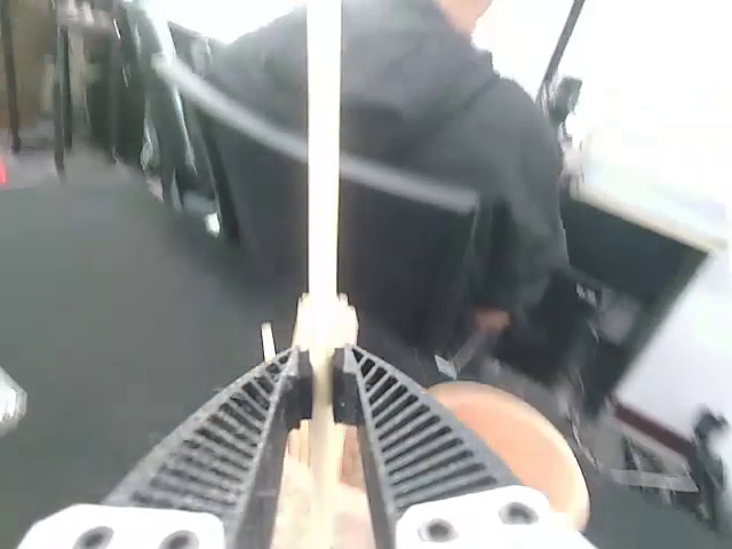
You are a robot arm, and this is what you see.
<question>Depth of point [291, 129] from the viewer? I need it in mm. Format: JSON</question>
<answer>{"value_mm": 551}</answer>
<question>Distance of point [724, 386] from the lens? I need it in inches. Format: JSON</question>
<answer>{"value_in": 56.7}</answer>
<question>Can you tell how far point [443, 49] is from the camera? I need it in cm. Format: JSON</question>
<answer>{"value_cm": 52.1}</answer>
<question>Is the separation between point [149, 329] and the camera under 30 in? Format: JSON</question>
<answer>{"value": true}</answer>
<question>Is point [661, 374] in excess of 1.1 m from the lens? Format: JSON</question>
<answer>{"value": true}</answer>
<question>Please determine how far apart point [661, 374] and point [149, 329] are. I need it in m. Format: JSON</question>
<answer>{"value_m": 1.568}</answer>
